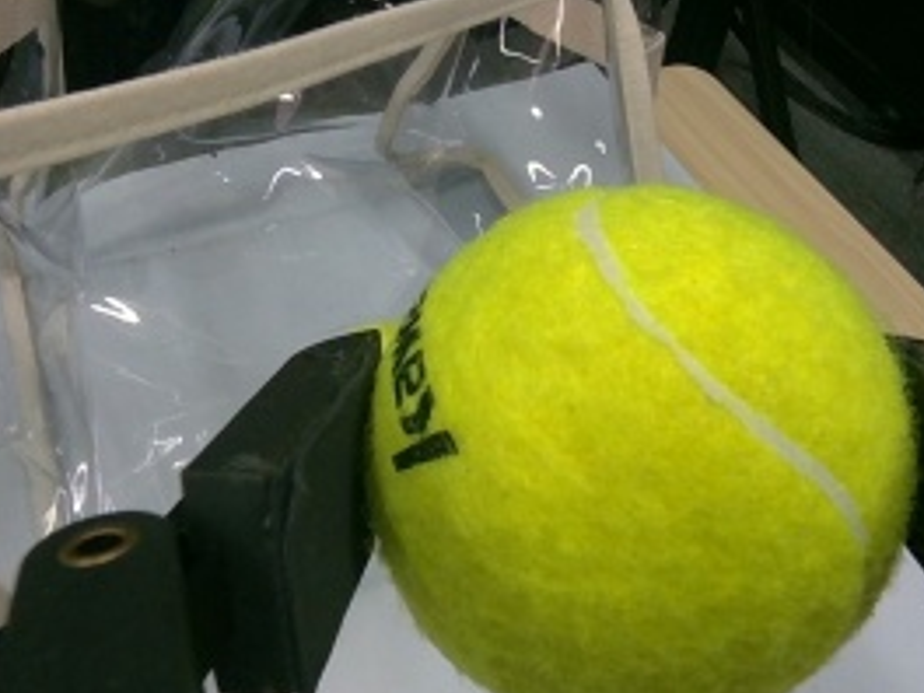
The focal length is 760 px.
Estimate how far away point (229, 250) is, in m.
0.38
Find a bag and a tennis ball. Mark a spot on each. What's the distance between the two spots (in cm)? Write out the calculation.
Bag: at (106, 243), depth ≈ 36.9 cm
Tennis ball: at (642, 421), depth ≈ 7.1 cm
Gap across the image ≈ 23.7 cm
Depth gap = 36.9 - 7.1 = 29.8 cm
Distance = √(gap across the image² + depth gap²) = √(23.7² + 29.8²) = 38.1 cm
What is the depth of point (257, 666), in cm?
7.0
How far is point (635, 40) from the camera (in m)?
0.25
